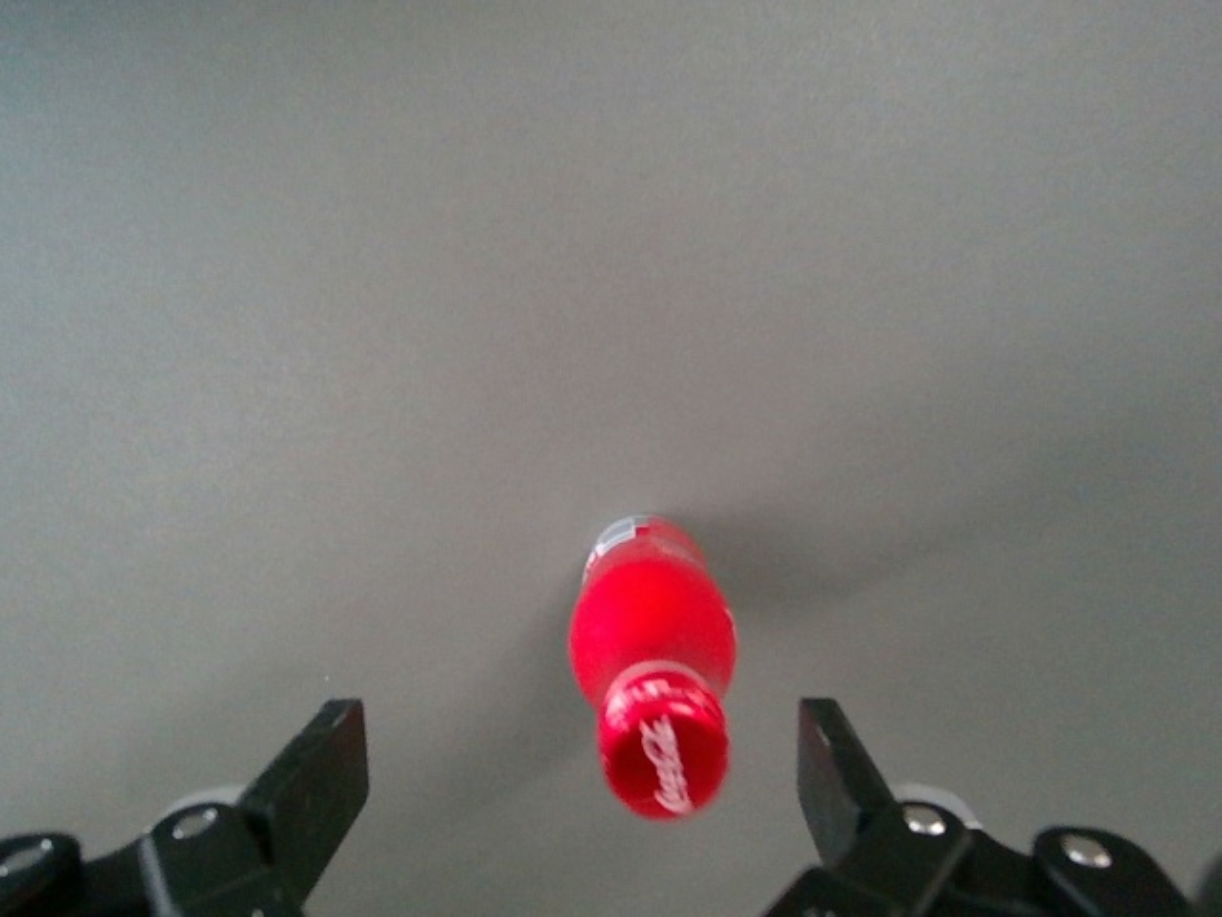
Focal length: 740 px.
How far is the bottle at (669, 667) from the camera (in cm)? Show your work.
True span ≈ 4.5 cm
Edges: (573, 667), (732, 667)
Apparent span = 732 − 573 = 159 px
Distance = focal length × true span / apparent span = 740 × 4.5 / 159 = 20.9 cm
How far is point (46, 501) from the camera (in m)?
0.314
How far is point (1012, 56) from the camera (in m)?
0.316
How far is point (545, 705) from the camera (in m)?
0.328
